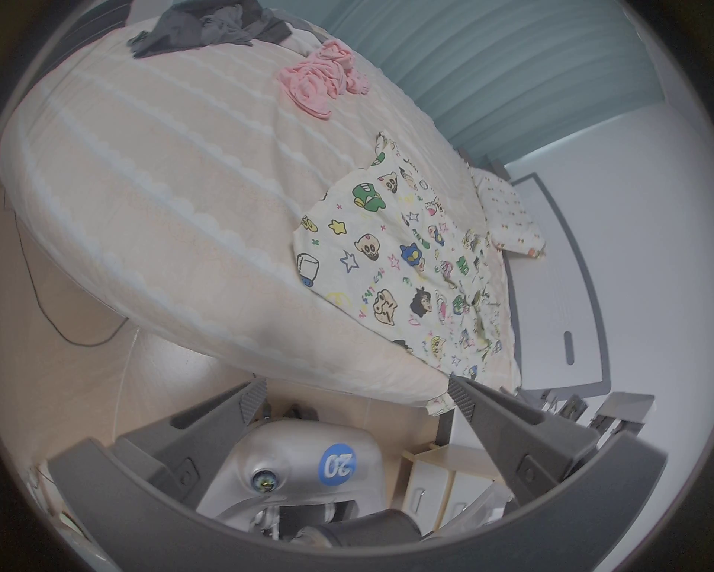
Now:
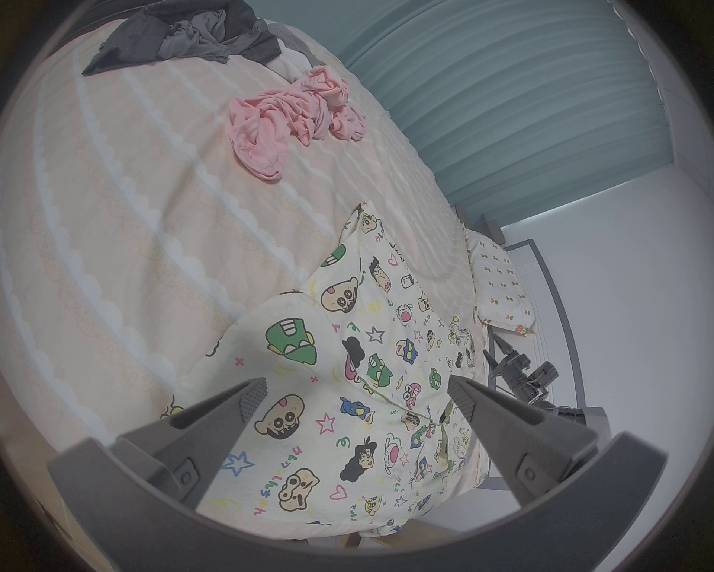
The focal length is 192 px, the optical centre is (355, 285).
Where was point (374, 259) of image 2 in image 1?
[400, 168]
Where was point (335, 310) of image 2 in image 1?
[386, 189]
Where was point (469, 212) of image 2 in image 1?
[471, 153]
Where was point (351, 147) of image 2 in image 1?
[363, 98]
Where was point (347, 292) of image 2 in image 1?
[391, 180]
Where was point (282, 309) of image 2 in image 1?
[359, 178]
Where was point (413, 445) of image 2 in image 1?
[455, 311]
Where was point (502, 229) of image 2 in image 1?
[506, 167]
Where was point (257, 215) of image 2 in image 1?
[325, 136]
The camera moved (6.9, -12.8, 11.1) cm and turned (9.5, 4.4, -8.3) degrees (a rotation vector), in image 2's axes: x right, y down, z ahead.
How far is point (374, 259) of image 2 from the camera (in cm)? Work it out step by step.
Match in image 1: (400, 168)
Lens distortion: too large to triangulate
Depth by eye ≈ 30.8 cm
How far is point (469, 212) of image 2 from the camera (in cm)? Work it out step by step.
Match in image 1: (471, 153)
Lens distortion: too large to triangulate
Depth by eye ≈ 146.6 cm
